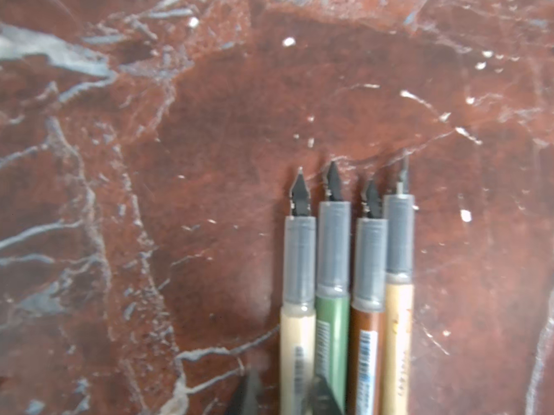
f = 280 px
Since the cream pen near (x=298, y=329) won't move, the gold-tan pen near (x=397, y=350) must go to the left in the image to meet it.
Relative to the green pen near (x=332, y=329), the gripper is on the left.
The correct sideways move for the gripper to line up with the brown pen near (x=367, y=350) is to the right.
